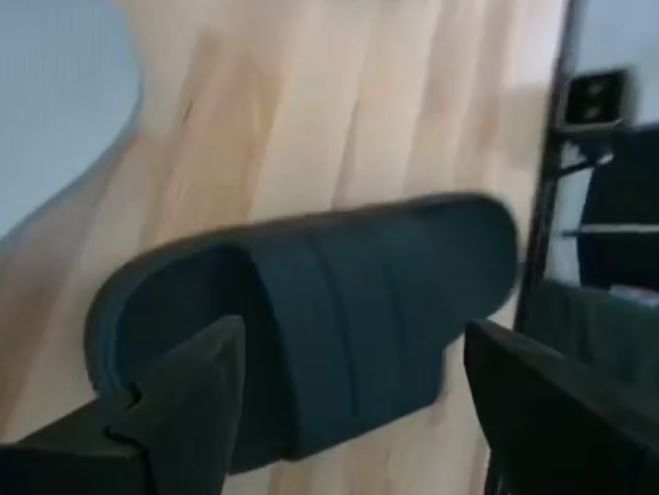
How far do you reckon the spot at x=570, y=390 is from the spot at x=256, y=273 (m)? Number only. 0.120
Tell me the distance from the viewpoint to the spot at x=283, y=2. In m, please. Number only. 0.242
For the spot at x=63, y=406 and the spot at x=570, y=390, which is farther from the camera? spot at x=63, y=406
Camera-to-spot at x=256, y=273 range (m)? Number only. 0.178
